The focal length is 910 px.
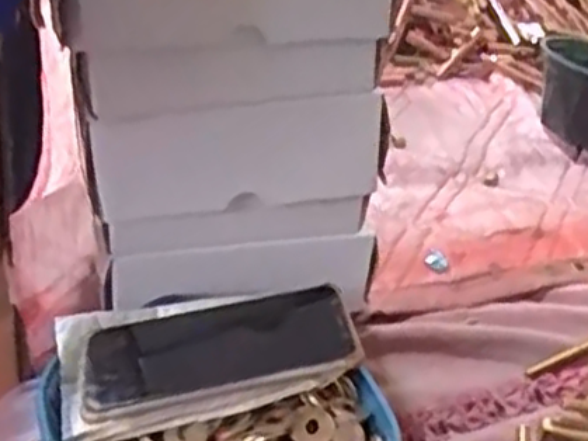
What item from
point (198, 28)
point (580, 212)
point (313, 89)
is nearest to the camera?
point (198, 28)

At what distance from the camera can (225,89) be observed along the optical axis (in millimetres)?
523

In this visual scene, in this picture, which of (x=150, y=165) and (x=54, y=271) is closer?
(x=150, y=165)

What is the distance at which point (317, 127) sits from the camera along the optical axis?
55.0cm

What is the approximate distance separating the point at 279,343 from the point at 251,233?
98 millimetres

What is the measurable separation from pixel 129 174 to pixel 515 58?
0.68m

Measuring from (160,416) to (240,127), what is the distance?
0.17m

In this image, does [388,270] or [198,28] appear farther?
[388,270]

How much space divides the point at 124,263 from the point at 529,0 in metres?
0.77

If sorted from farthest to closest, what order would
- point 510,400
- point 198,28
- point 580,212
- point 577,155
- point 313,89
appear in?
point 577,155 → point 580,212 → point 510,400 → point 313,89 → point 198,28

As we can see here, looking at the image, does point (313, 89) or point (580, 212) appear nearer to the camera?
point (313, 89)

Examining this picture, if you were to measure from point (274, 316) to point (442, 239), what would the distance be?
0.23m

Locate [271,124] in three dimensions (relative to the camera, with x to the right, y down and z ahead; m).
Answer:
(-0.013, -0.057, 0.543)

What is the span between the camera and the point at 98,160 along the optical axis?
0.53 m

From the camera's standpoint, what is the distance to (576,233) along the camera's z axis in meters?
0.81

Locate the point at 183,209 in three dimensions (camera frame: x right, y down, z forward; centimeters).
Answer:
(-6.7, -0.6, 56.1)

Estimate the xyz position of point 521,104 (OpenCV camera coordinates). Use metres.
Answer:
(0.252, -0.129, 0.999)

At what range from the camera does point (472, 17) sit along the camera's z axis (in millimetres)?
1080

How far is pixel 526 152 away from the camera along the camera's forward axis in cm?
91.5

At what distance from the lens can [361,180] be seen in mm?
582

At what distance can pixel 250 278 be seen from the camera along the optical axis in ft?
1.86

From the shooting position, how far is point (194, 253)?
580mm
